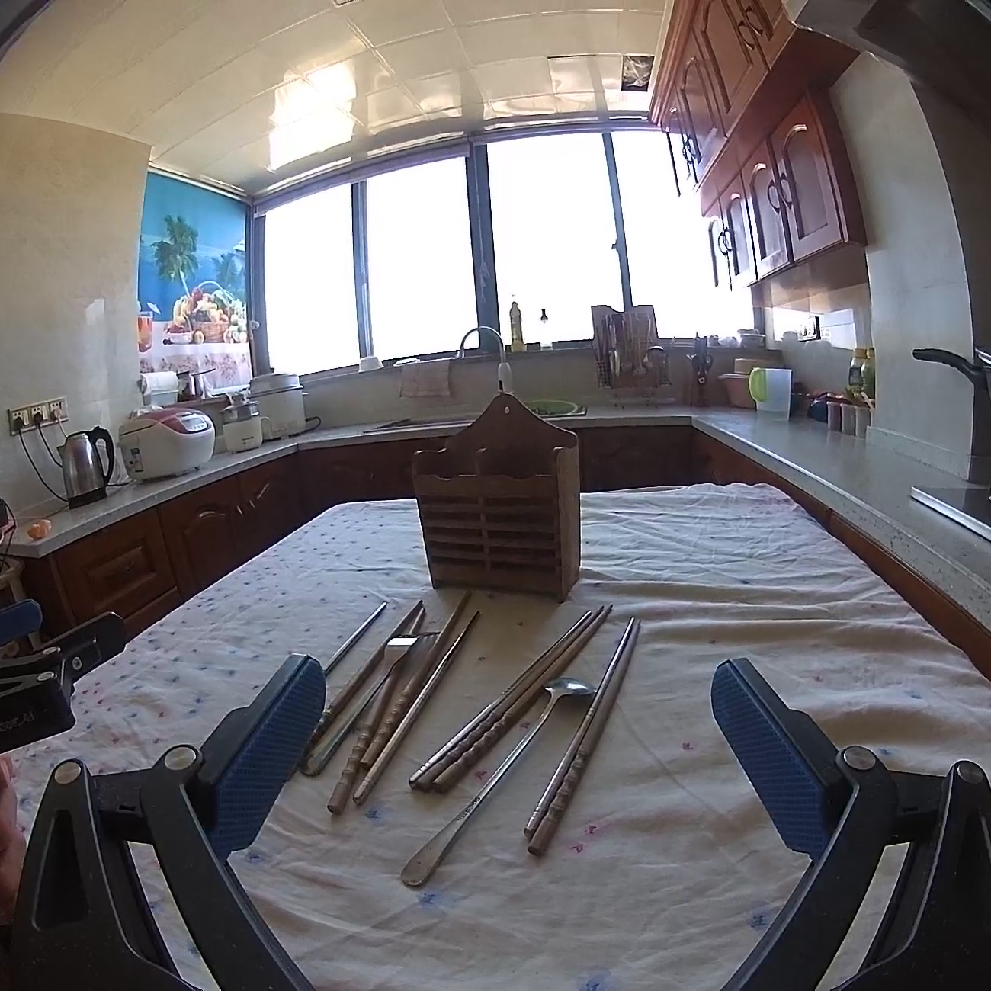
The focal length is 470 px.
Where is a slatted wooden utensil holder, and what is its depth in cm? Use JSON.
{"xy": [498, 497], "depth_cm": 41.8}
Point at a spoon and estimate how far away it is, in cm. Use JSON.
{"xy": [422, 865], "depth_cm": 17.2}
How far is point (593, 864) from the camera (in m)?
0.168
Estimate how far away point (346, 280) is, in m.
2.128
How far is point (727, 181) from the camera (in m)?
1.232
